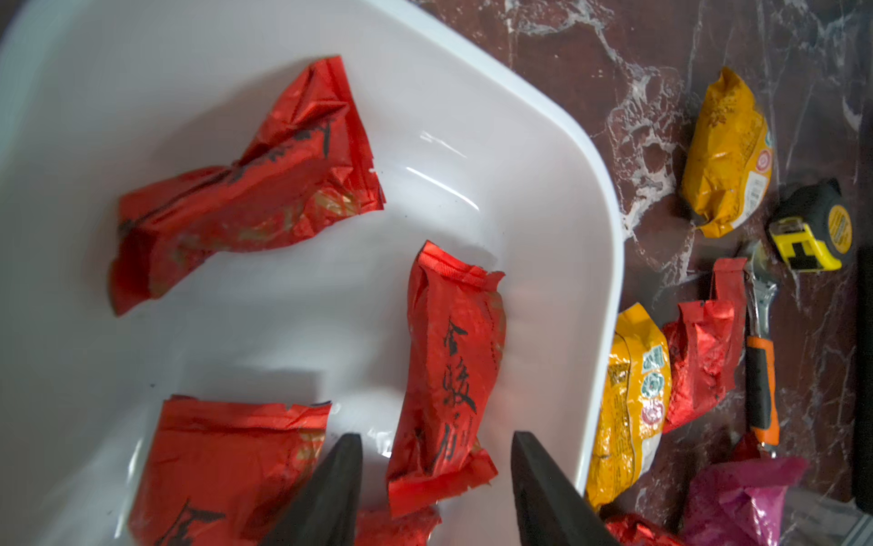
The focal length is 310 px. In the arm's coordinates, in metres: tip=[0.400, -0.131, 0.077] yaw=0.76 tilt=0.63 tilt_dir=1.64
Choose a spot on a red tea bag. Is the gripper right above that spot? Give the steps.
Red tea bag: at (441, 463)
Spot straight below the gripper: (417, 422)
Offset right in the image ≈ 0.007 m
Offset up in the image ≈ -0.012 m
Image right, in the arm's axes = (cos(yaw), sin(yaw)) = (cos(0.76), sin(0.76)) = (0.725, 0.689)
Image up, in the arm's axes = (-sin(yaw), cos(yaw)) = (-0.689, 0.725)
Move = offset right * image right + offset up * image up = 0.007 * (0.725, 0.689) + (-0.012) * (-0.689, 0.725) = (0.013, -0.004) m
Target = tip + move = (0.400, -0.131) + (0.013, -0.004) = (0.413, -0.135) m
Length of the move = sqrt(0.013^2 + (-0.004)^2) = 0.014 m
Lined up (within 0.02 m)? 0.014 < 0.02, so yes
